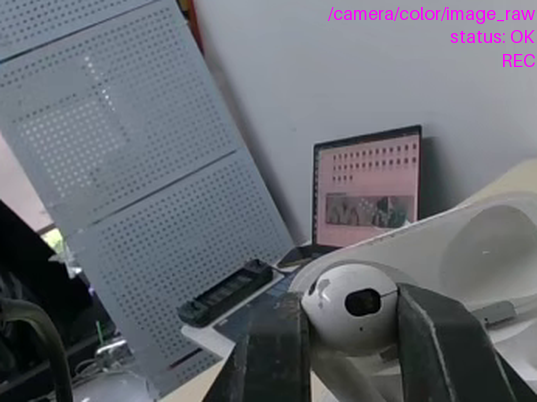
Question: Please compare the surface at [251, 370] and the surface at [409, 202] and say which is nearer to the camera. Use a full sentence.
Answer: Of the two, the surface at [251, 370] and the surface at [409, 202], the one nearest the camera is the surface at [251, 370].

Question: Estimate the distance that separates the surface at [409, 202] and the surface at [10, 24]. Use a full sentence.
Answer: The Euclidean distance from the surface at [409, 202] to the surface at [10, 24] measures 871 millimetres.

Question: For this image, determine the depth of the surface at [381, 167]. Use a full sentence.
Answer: The camera is separated from the surface at [381, 167] by 960 millimetres.

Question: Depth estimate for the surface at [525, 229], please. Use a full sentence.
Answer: The depth of the surface at [525, 229] is 114 millimetres.

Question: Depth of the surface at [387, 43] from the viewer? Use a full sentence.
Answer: From where the picture was taken, the surface at [387, 43] is about 887 millimetres away.

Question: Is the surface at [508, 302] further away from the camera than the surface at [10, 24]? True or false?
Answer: False.

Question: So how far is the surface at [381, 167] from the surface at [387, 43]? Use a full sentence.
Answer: The segment joining the surface at [381, 167] and the surface at [387, 43] has a length of 190 millimetres.

